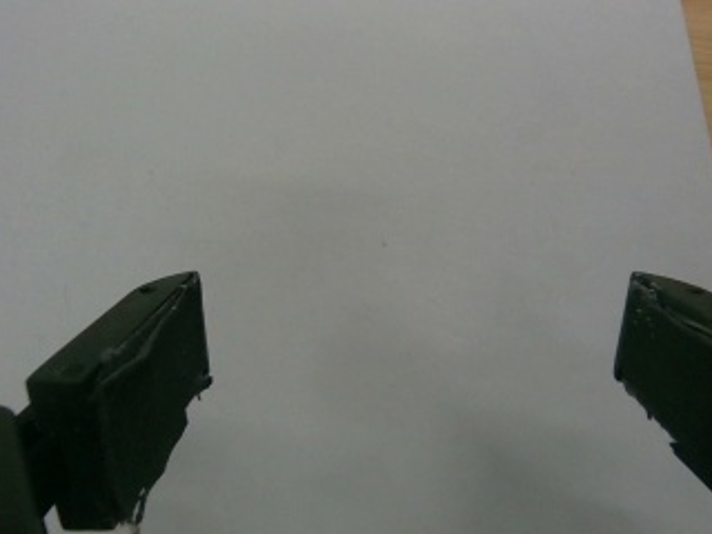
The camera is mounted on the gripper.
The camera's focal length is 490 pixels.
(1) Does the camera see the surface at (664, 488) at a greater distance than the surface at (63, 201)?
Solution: no
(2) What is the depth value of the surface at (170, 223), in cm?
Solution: 16.7
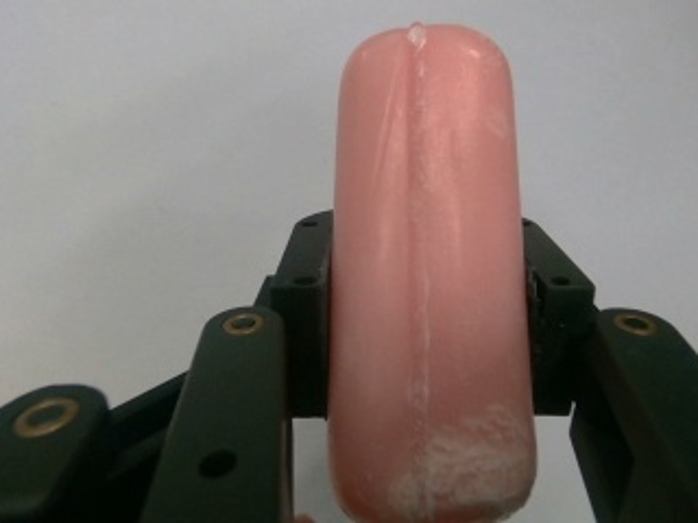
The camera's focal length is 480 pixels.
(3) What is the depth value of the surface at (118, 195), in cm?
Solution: 18.5
